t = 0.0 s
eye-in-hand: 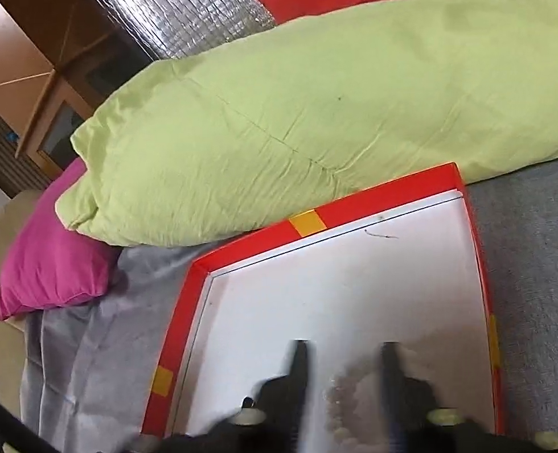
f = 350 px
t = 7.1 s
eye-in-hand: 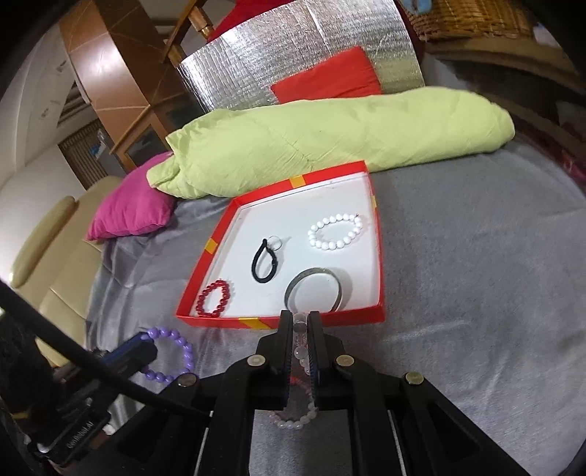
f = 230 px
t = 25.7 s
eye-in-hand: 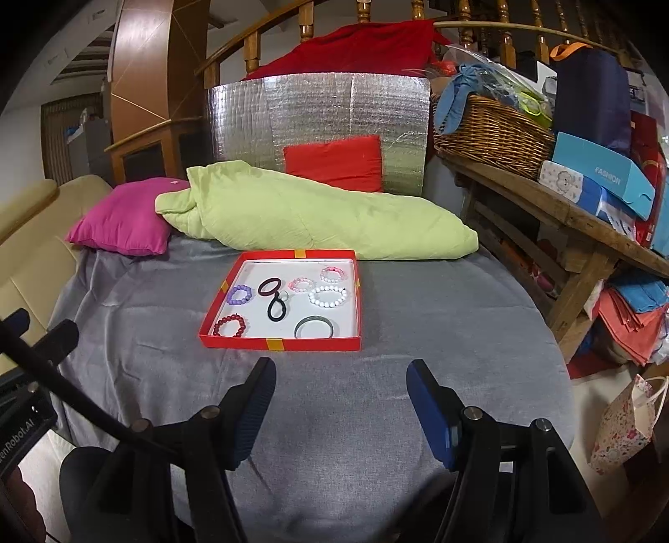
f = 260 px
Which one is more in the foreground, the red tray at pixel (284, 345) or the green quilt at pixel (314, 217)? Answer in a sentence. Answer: Comparing the red tray at pixel (284, 345) with the green quilt at pixel (314, 217), the nearer to the camera is the red tray.
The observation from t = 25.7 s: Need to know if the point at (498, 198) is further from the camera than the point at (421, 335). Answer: Yes.
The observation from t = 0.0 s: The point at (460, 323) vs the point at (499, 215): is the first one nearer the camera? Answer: Yes.
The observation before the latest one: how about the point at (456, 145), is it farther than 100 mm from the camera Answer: Yes.
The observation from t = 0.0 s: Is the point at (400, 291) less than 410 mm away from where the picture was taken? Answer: Yes.
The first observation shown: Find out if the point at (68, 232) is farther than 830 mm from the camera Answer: No.
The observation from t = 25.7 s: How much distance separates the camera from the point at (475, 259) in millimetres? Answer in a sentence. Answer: From the look of it, the point at (475, 259) is 604 mm from the camera.
